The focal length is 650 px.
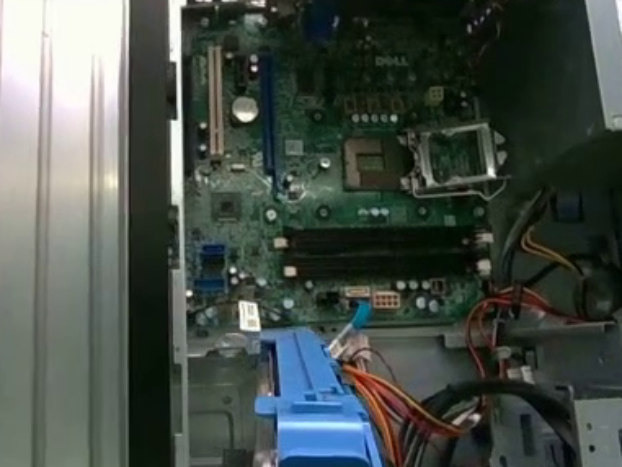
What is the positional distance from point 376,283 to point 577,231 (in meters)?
0.17

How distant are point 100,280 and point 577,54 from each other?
35.0 centimetres

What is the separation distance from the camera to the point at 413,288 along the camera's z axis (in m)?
0.48

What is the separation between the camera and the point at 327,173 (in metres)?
0.49

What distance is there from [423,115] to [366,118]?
1.90 inches

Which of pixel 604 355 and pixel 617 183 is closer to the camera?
pixel 604 355

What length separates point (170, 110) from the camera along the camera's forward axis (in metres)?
0.32

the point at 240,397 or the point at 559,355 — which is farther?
the point at 240,397

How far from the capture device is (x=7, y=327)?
44.9cm

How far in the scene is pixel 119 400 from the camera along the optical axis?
45.1 centimetres

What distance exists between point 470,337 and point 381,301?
7.5 cm

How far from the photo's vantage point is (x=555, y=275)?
1.681ft

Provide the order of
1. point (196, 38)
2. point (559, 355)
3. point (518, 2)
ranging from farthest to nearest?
1. point (196, 38)
2. point (518, 2)
3. point (559, 355)

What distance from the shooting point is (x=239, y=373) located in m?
0.47

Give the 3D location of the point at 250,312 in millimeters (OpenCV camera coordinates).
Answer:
(-40, 51, 418)

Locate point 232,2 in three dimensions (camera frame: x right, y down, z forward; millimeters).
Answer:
(-61, -179, 492)

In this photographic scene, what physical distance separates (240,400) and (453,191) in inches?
8.60

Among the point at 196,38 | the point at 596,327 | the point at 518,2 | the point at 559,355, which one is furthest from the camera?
the point at 196,38

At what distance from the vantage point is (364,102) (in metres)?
0.51

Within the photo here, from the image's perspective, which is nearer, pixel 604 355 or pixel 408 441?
pixel 604 355

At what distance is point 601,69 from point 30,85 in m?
0.40

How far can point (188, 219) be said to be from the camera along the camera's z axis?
466 millimetres

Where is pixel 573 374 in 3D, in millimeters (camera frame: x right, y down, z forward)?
(154, 83, 395)
